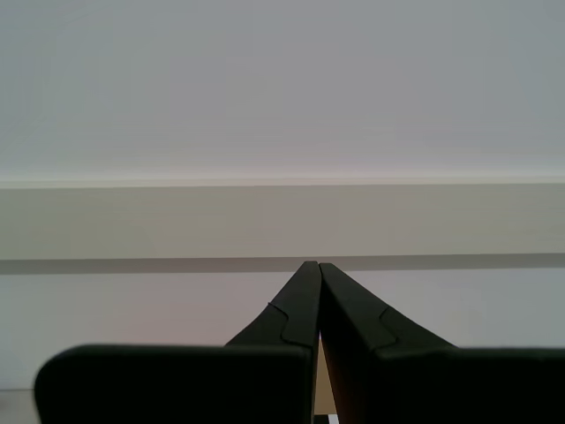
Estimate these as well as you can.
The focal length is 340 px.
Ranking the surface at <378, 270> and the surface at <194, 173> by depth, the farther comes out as the surface at <378, 270>.
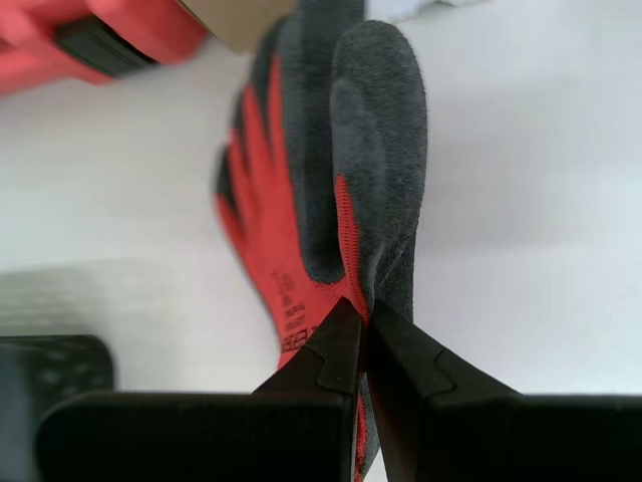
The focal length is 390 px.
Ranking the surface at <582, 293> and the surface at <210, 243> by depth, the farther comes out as the surface at <210, 243>.
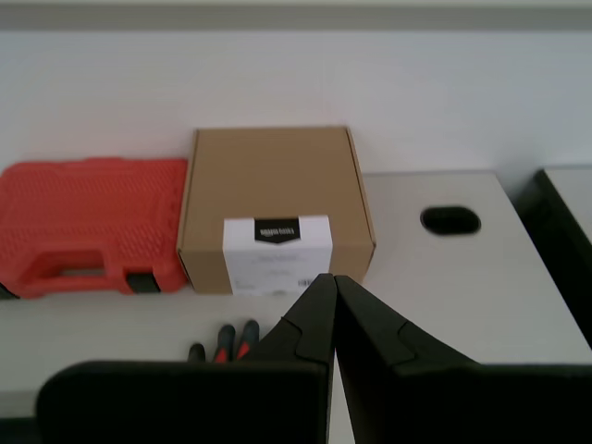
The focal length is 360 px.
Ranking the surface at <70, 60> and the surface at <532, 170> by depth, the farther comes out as the surface at <532, 170>.
